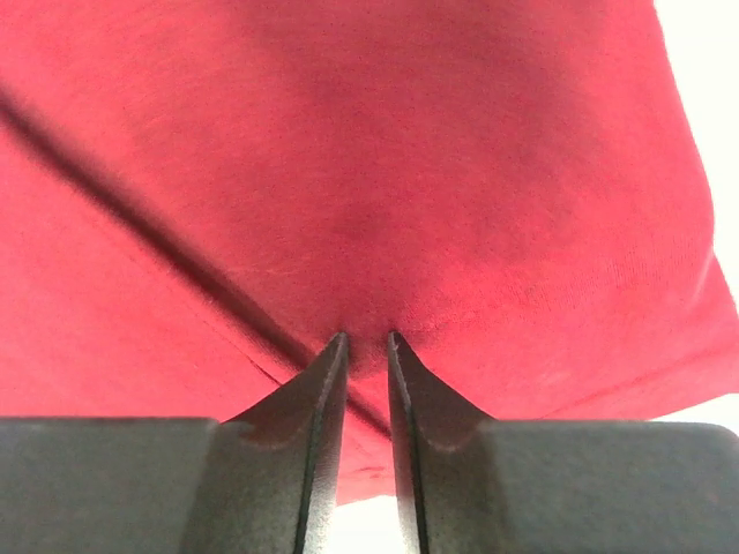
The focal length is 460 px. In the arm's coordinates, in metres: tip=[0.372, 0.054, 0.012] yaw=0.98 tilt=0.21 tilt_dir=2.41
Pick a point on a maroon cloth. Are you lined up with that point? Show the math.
Maroon cloth: at (239, 181)
Where the gripper would land: (365, 340)
Error right in the picture ~ -0.032 m
Error up in the picture ~ 0.055 m
Picture right, in the arm's axes = (cos(yaw), sin(yaw)) = (cos(0.98), sin(0.98)) = (0.557, 0.830)
Picture up, in the arm's axes = (-sin(yaw), cos(yaw)) = (-0.830, 0.557)
Move = error right * picture right + error up * picture up = -0.032 * (0.557, 0.830) + 0.055 * (-0.830, 0.557) = (-0.063, 0.004) m
Goal = tip + move = (0.372, 0.054) + (-0.063, 0.004) = (0.309, 0.058) m
Length of the move = sqrt((-0.063)**2 + 0.004**2) = 0.063 m
Lined up (within 0.02 m)? 0.063 >= 0.02, so no
